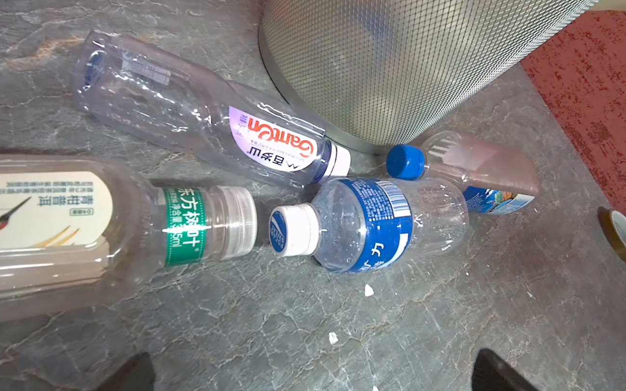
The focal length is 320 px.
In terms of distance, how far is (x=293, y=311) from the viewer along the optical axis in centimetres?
22.3

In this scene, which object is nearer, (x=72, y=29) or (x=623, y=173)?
(x=72, y=29)

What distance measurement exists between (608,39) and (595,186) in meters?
0.277

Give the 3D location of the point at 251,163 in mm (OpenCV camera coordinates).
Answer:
(-42, -20, 218)

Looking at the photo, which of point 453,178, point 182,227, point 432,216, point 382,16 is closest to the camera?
point 182,227

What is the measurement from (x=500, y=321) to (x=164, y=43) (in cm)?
38.7

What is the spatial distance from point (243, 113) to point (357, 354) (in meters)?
0.173

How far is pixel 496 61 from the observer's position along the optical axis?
0.233m

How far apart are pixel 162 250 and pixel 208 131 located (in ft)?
0.255

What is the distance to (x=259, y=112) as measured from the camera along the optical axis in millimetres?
213

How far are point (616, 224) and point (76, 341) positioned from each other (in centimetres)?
74.3

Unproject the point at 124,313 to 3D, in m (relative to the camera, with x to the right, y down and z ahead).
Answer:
(-0.102, 0.060, 0.177)

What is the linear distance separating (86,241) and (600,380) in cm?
48.5

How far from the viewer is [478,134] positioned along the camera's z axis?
1.529 ft

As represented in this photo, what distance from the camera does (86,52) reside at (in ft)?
0.590

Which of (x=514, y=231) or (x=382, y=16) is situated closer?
(x=382, y=16)

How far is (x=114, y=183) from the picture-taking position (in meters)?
0.147

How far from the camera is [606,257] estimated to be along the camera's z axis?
0.486 metres

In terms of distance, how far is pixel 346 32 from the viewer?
23.8 centimetres

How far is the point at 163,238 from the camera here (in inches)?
6.19

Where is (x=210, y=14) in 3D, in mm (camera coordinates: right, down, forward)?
(-100, -165, 309)

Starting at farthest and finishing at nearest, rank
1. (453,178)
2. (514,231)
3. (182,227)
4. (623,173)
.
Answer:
(623,173) > (514,231) > (453,178) > (182,227)

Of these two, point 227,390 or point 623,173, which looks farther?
point 623,173
